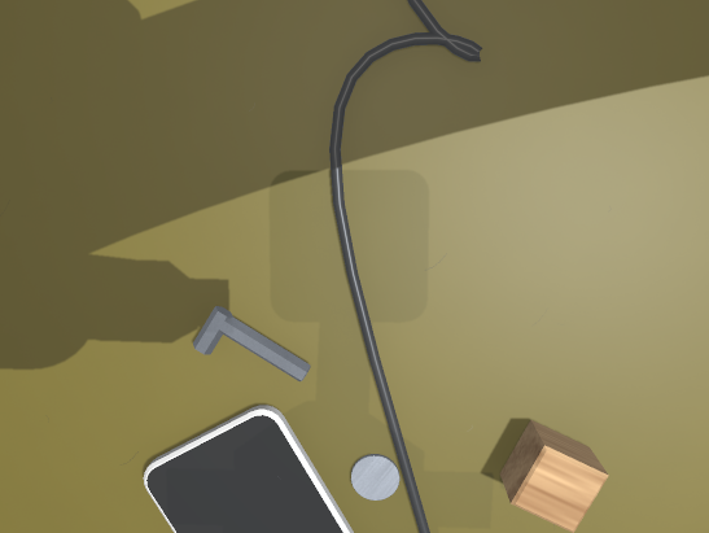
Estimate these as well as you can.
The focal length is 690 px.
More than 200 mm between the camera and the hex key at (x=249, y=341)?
Yes

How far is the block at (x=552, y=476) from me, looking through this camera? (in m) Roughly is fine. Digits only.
0.26

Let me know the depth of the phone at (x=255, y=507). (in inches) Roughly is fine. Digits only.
12

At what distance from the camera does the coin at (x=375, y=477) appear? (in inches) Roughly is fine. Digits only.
12

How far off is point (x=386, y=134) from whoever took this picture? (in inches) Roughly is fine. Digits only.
11

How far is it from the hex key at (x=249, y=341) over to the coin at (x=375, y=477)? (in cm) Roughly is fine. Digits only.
8

